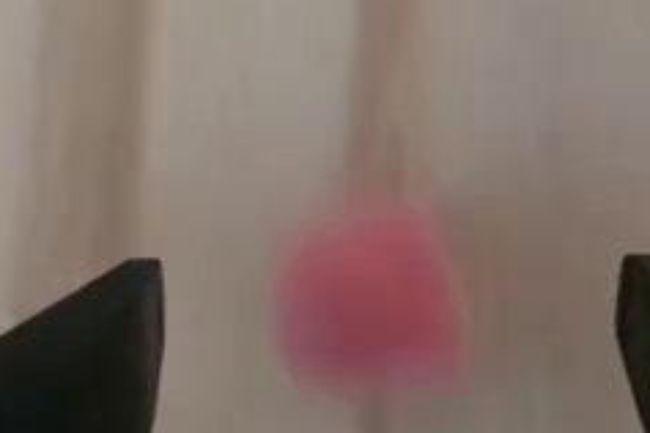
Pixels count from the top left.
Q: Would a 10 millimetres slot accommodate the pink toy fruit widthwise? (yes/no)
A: no
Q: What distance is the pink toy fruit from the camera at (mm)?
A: 152
